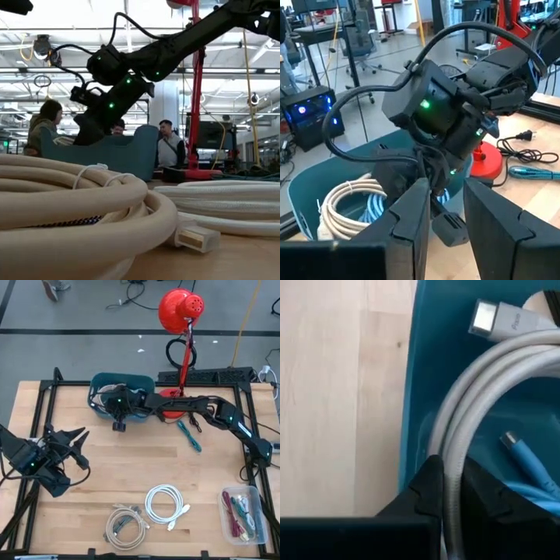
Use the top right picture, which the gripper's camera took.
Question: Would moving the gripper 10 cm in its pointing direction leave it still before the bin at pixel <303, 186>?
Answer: yes

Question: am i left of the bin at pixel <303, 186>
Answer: no

